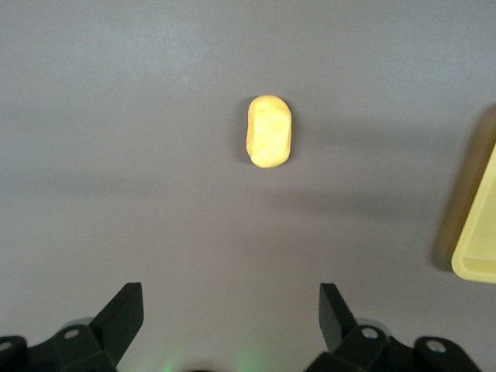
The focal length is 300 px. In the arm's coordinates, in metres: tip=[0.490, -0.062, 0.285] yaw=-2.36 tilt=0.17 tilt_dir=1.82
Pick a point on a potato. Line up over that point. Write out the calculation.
Potato: pixel (269, 131)
Going straight down, the gripper lands at: (259, 187)
Error right in the picture ≈ 0.016 m
Error up in the picture ≈ 0.081 m
Picture right, in the arm's axes = (cos(yaw), sin(yaw)) = (cos(-2.36), sin(-2.36)) = (-0.710, -0.704)
Picture up, in the arm's axes = (-sin(yaw), cos(yaw)) = (0.704, -0.710)
Move = error right * picture right + error up * picture up = 0.016 * (-0.710, -0.704) + 0.081 * (0.704, -0.710) = (0.046, -0.069) m
Goal = tip + move = (0.490, -0.062) + (0.046, -0.069) = (0.536, -0.131) m
Length of the move = sqrt(0.046^2 + (-0.069)^2) = 0.083 m
Lined up already (within 0.02 m)? 0.083 >= 0.02, so no
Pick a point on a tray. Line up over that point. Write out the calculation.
Tray: pixel (474, 232)
Going straight down, the gripper lands at: (259, 187)
Error right in the picture ≈ 0.314 m
Error up in the picture ≈ -0.070 m
Picture right, in the arm's axes = (cos(yaw), sin(yaw)) = (cos(-2.36), sin(-2.36)) = (-0.710, -0.704)
Picture up, in the arm's axes = (-sin(yaw), cos(yaw)) = (0.704, -0.710)
Move = error right * picture right + error up * picture up = 0.314 * (-0.710, -0.704) + (-0.070) * (0.704, -0.710) = (-0.272, -0.171) m
Goal = tip + move = (0.490, -0.062) + (-0.272, -0.171) = (0.218, -0.233) m
Length of the move = sqrt((-0.272)^2 + (-0.171)^2) = 0.321 m
Lined up already (within 0.02 m)? 0.321 >= 0.02, so no
